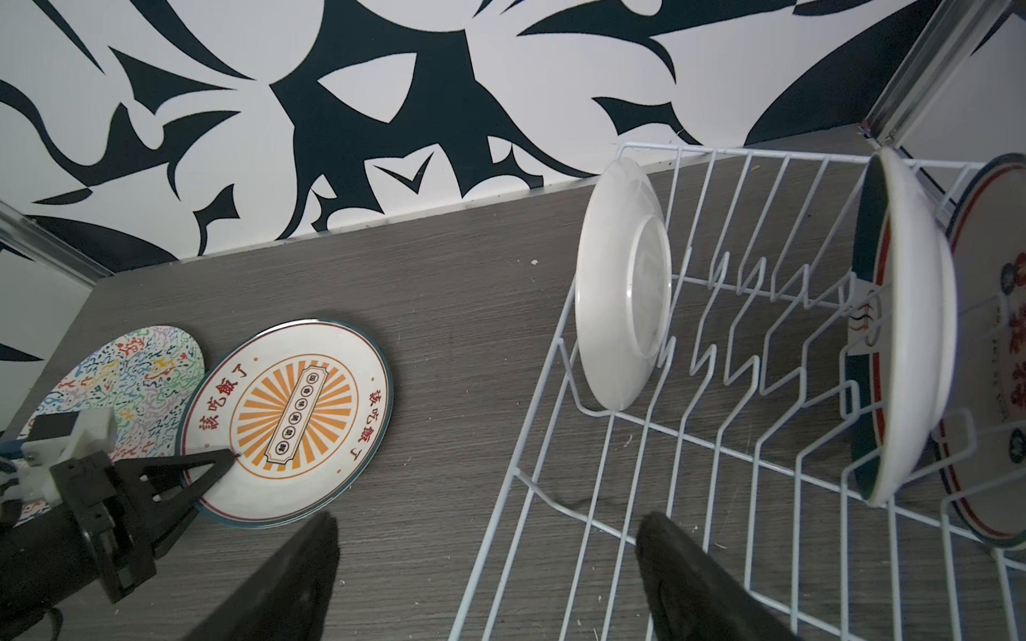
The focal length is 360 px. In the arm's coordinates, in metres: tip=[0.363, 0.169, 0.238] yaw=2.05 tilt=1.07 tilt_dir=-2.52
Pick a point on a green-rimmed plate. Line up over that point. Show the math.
Green-rimmed plate: at (910, 310)
Going straight down, the gripper lands at: (560, 559)
Gap right in the image: about 0.170 m
Gap up in the image: about 0.076 m
Image right, in the arm's axes = (cos(yaw), sin(yaw)) = (cos(2.05), sin(2.05)) = (-0.461, 0.887)
Image up, in the arm's axes = (-sin(yaw), cos(yaw)) = (-0.887, -0.461)
Move = gap right * image right + gap up * image up = 0.170 * (-0.461, 0.887) + 0.076 * (-0.887, -0.461) = (-0.146, 0.116) m
New position = tip + move = (0.363, 0.169) + (-0.146, 0.116) = (0.217, 0.285) m
Distance to move = sqrt((-0.146)^2 + 0.116^2) = 0.186 m
Lined up before moving (within 0.02 m)? 0.186 >= 0.02, so no
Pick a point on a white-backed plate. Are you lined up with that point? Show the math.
White-backed plate: at (621, 289)
Going straight down, the gripper lands at: (560, 559)
Gap right in the image: about 0.066 m
Gap up in the image: about 0.134 m
Image right, in the arm's axes = (cos(yaw), sin(yaw)) = (cos(2.05), sin(2.05)) = (-0.461, 0.887)
Image up, in the arm's axes = (-sin(yaw), cos(yaw)) = (-0.887, -0.461)
Move = gap right * image right + gap up * image up = 0.066 * (-0.461, 0.887) + 0.134 * (-0.887, -0.461) = (-0.149, -0.003) m
New position = tip + move = (0.363, 0.169) + (-0.149, -0.003) = (0.214, 0.166) m
Distance to move = sqrt((-0.149)^2 + (-0.003)^2) = 0.149 m
Lined up (within 0.02 m)? 0.149 >= 0.02, so no
